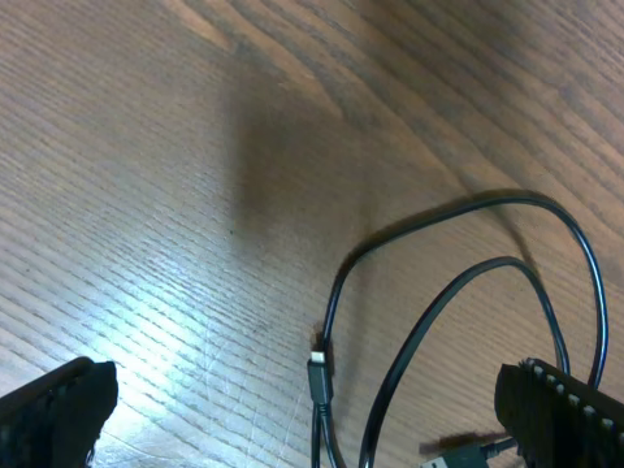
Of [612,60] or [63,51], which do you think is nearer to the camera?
[63,51]

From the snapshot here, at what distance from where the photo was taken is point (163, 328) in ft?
0.671

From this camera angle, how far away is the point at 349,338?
8.46 inches

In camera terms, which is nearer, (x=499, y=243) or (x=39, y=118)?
(x=39, y=118)

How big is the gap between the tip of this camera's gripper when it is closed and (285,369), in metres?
0.123

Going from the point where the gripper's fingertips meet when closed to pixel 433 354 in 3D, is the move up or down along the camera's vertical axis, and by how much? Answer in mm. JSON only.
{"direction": "down", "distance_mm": 29}

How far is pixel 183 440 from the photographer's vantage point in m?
0.210

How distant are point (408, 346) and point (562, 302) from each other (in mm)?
87

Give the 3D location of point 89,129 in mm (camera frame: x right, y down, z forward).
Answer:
(-103, -48, 194)

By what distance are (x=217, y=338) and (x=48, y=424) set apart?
5.21 inches

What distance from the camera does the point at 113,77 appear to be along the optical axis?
0.634ft

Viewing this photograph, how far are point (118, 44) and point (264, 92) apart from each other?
0.228 feet

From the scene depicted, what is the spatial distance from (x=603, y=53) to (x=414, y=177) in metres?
0.119

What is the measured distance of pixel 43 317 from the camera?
0.198m

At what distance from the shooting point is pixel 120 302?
202 mm

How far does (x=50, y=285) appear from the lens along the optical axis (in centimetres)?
19.8

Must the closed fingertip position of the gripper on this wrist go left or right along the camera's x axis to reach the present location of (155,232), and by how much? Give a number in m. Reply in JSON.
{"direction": "left", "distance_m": 0.073}

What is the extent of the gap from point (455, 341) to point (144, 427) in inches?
6.43

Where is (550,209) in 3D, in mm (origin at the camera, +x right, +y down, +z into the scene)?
(125, -13, 220)

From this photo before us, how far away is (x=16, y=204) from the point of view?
0.633 ft

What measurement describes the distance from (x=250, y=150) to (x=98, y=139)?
2.76 inches

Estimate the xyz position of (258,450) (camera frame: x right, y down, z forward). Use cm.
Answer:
(-2.8, 11.1, 21.5)

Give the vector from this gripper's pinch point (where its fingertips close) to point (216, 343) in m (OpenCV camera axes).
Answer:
(-0.046, 0.020, 0.113)

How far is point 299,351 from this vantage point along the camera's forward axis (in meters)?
0.213

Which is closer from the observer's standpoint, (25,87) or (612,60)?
(25,87)
